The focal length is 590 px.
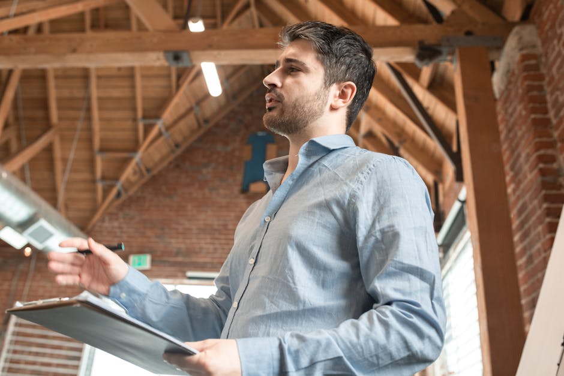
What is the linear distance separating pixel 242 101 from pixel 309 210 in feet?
28.1

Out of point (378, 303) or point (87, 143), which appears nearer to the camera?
point (378, 303)

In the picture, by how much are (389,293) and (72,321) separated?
56 cm

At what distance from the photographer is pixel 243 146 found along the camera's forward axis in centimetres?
927

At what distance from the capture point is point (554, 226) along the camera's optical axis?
3379 millimetres

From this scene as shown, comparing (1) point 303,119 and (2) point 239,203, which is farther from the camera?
(2) point 239,203

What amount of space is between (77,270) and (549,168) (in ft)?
9.83

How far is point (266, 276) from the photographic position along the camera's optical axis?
1.18m

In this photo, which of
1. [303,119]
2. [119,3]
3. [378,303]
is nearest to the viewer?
[378,303]

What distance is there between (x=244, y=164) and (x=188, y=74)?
1704mm

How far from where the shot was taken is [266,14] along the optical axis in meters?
8.27

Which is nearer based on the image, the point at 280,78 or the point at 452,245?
the point at 280,78

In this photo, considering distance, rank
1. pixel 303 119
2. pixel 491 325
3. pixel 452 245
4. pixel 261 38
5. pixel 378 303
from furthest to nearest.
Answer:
pixel 452 245, pixel 261 38, pixel 491 325, pixel 303 119, pixel 378 303

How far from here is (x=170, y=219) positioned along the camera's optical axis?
8.89 meters

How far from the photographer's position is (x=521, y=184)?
3.89 metres

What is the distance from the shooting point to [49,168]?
8.77m

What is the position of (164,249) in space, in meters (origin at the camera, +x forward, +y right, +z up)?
(8.67, -1.72, -0.90)

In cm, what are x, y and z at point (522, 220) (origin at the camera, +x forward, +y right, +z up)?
(388, 157, -21)

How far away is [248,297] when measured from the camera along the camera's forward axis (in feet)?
3.91

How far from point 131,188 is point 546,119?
22.2ft

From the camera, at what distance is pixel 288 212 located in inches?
49.6

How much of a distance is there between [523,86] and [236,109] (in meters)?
6.23

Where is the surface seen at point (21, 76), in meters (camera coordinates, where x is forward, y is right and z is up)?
(8.12, -3.57, 1.53)
